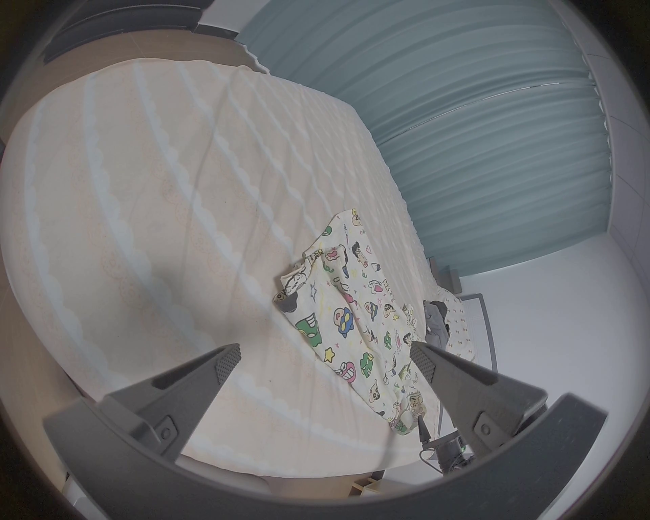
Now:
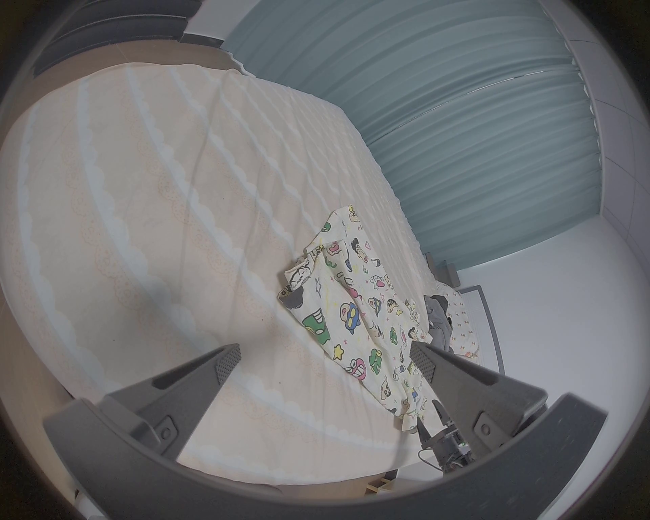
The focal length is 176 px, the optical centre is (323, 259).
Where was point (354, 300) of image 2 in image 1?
[349, 305]
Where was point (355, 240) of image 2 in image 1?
[356, 244]
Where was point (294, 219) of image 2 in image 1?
[294, 223]
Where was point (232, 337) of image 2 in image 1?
[228, 337]
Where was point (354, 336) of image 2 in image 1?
[346, 340]
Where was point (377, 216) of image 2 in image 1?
[381, 220]
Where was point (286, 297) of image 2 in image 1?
[281, 301]
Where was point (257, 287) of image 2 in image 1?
[253, 290]
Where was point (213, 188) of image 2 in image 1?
[215, 191]
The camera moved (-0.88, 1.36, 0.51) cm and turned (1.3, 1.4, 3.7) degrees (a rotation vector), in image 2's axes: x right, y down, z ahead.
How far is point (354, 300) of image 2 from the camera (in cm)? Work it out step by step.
Same point in image 1: (349, 305)
Lens distortion: small
Without the rotation = (349, 305) rotated by (-1.3, -1.4, -3.7) degrees = (348, 307)
Disparity in y = 307 - 300 = 7 px, too small to triangulate
Depth by eye ≈ 26.6 cm
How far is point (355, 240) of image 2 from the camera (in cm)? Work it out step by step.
Same point in image 1: (356, 244)
Lens distortion: small
Without the rotation = (356, 244) rotated by (-1.3, -1.4, -3.7) degrees = (351, 246)
Disparity in y = 246 - 240 = 6 px, too small to triangulate
Depth by eye ≈ 39.8 cm
